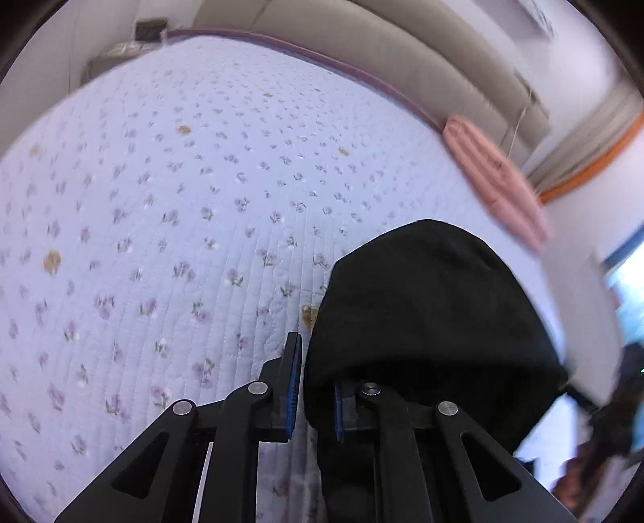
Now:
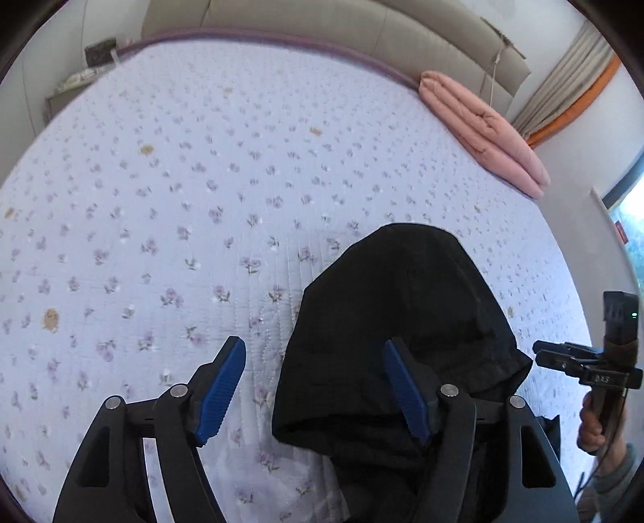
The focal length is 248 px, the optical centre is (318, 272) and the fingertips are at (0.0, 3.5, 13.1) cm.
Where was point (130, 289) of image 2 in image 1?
[142, 253]
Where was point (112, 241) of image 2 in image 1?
[135, 204]
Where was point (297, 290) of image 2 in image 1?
[308, 290]
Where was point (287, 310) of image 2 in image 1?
[295, 307]
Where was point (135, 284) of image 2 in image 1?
[149, 249]
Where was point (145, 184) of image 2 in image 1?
[177, 160]
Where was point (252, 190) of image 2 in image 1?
[279, 190]
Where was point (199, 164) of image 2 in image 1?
[232, 155]
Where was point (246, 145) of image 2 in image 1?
[278, 149]
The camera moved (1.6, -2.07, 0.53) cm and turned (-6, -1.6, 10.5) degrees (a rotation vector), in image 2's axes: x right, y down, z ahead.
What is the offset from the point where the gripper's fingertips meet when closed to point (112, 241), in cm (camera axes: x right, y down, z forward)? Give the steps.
In image 1: (135, 204)
Lens distortion: large, but it mostly cancels out here
With the camera's turn undone = (135, 204) rotated by (6, 1.6, -10.5) degrees = (129, 212)
Shift in y = 212 - 241 = -29 px
Pixels from centre = 212 - 272 = -60 px
Depth = (focal length × move down - pixels from centre × move ahead) / shift = (248 × (-2.07) - (-60) × 0.53) / (-29) = (-513.36 - (-31.8)) / (-29) = -481.56 / (-29) = 16.6 cm
Right of the camera ≈ -18.7 cm
Down from the camera ≈ -2.8 cm
Offset = (right, down, depth) - fingertips = (-18.7, -2.8, 16.6) - (0.0, 3.5, 13.1) = (-18.7, -6.3, 3.5) cm
Between the fingers? no
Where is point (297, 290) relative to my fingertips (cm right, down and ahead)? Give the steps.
In image 1: (308, 290)
Lens distortion: small
With the camera's turn undone = (308, 290) rotated by (6, 1.6, -10.5) degrees = (316, 265)
Shift in y = 265 - 290 = -25 px
Pixels from centre = 265 - 272 = -7 px
Depth = (focal length × move down - pixels from centre × move ahead) / shift = (248 × (-2.07) - (-7) × 0.53) / (-25) = (-513.36 - (-3.71)) / (-25) = -509.65 / (-25) = 20.4 cm
Right of the camera = (x - centre x) × depth / focal length = (297 - 318) × 20.4 / 248 = -1.7 cm
Down from the camera = (y - centre y) × depth / focal length = (290 - 272) × 20.4 / 248 = 1.5 cm
Offset = (right, down, depth) - fingertips = (-1.7, 1.5, 20.4) - (0.0, 3.5, 13.1) = (-1.7, -2.0, 7.3) cm
Between the fingers? no
